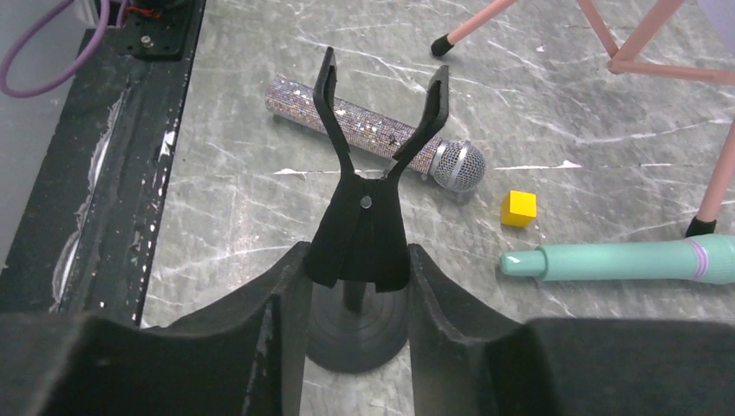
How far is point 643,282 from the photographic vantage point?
354 millimetres

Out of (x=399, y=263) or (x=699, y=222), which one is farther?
(x=699, y=222)

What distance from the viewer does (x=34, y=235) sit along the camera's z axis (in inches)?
13.05

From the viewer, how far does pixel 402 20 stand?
496 millimetres

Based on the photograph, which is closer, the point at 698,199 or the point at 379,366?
the point at 379,366

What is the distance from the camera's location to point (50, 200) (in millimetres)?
347

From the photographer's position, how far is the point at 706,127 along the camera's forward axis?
1.461 ft

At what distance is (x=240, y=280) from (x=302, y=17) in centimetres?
34.7

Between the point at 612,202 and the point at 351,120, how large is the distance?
28.4 cm

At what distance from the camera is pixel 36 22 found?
44.1 cm

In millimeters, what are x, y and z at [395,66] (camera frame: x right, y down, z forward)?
(26, -170, 457)

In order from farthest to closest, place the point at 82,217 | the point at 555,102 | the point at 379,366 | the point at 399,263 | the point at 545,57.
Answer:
1. the point at 545,57
2. the point at 555,102
3. the point at 82,217
4. the point at 379,366
5. the point at 399,263

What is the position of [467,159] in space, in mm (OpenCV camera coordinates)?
(85, -43, 343)

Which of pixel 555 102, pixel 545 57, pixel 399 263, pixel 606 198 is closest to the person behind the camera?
pixel 399 263

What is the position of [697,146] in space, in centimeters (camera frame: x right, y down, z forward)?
(37.5, -6.9, 43.1)

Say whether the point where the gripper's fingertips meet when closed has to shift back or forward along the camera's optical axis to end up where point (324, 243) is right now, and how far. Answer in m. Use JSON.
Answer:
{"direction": "back", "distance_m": 0.026}

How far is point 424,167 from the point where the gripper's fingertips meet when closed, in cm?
22.6

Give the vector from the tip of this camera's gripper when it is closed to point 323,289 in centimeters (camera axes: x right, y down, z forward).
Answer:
(-3.7, 5.3, 17.2)

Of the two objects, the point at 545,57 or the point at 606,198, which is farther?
the point at 545,57

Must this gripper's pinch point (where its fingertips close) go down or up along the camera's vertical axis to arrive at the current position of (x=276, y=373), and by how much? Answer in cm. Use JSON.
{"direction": "down", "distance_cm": 1.8}

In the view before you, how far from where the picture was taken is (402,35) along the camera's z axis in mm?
483

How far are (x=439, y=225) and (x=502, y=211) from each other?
0.214 feet

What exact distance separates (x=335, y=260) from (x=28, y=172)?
1.316 feet

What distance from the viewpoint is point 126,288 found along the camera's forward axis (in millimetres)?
320

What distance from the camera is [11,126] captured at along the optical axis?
38.0 cm

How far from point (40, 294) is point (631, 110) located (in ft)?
2.082

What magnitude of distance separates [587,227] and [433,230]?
6.19 inches
